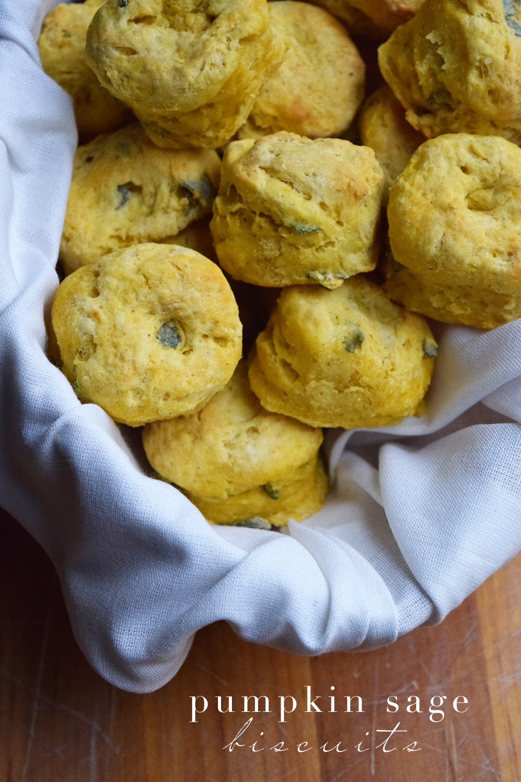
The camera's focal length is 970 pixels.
- the biscuit seen at column 147, row 332 depth from viewpoint: 30.5 cm
- width of the biscuit seen at column 147, row 332: 5.8 cm
